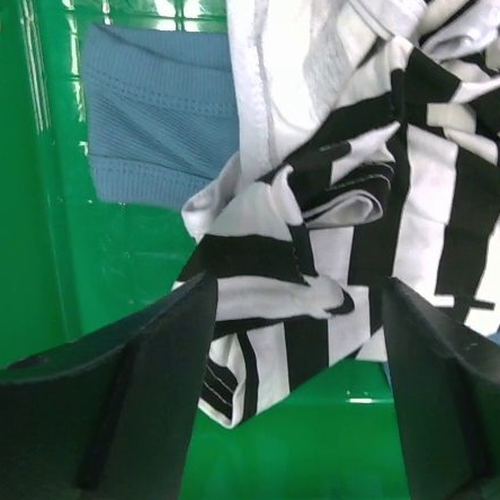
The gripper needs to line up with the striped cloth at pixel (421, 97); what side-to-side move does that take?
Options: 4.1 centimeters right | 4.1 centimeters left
4.1 centimeters right
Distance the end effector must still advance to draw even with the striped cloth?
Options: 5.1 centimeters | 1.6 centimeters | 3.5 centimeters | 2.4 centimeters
5.1 centimeters
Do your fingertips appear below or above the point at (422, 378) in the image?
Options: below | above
above
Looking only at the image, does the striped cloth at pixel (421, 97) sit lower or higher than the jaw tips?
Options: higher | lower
higher
